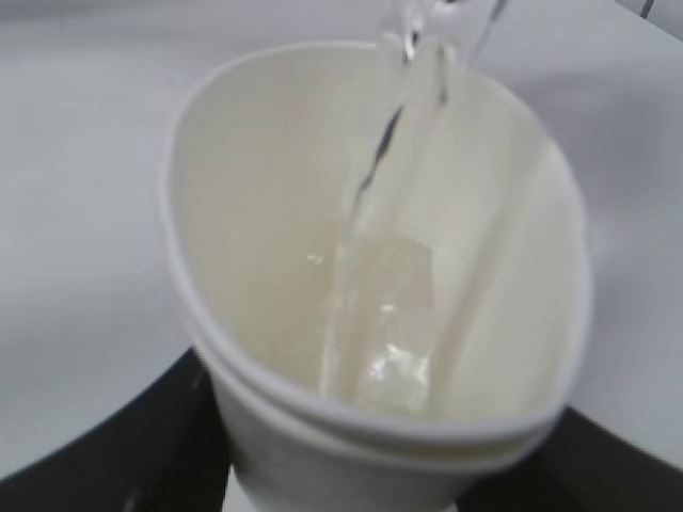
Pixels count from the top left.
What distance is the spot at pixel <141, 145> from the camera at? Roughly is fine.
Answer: 289 millimeters
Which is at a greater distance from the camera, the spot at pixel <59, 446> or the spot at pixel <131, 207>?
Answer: the spot at pixel <131, 207>
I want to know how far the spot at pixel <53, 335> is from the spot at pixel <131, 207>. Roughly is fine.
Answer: 73 millimeters
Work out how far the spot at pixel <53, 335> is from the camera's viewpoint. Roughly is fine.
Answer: 203 millimeters
